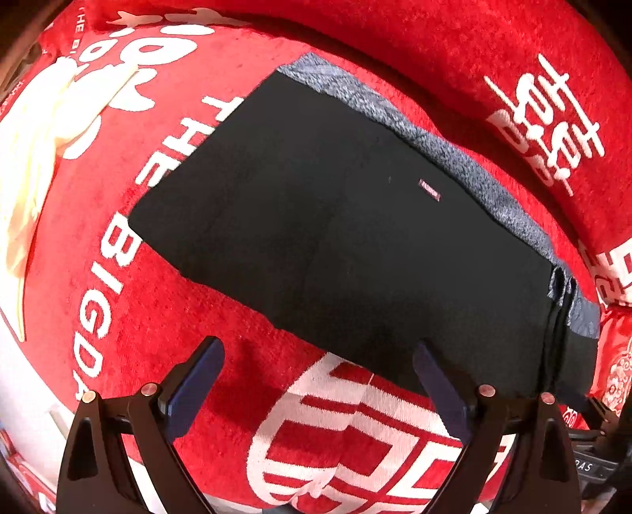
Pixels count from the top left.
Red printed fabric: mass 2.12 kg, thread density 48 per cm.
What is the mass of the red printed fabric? 2.12 kg
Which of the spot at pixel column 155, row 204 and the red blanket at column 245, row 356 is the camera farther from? the red blanket at column 245, row 356
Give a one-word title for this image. Fabrics
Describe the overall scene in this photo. A folded dark cloth with a grey edge and a small red tag lies on plush red fabric printed with white characters and letters. Pale cream fabric hangs at the left side. The dark jaws of a gripper reach in from the bottom of the frame.
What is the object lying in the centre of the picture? A folded black cloth with grey trim
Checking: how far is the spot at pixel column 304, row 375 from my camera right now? around 150 millimetres
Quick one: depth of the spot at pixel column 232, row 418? around 134 millimetres
